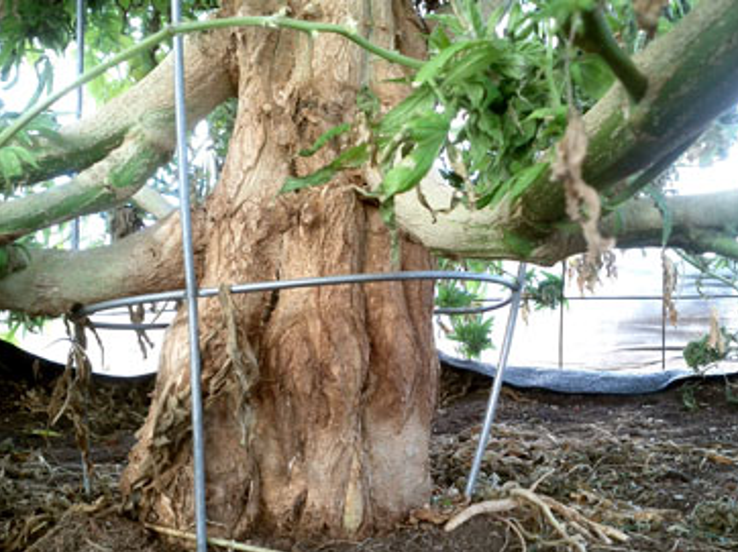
Prompt: What's the camera depth reading for the serrated leaf at (x=418, y=155)? I need it in inches.
Response: 27.4in

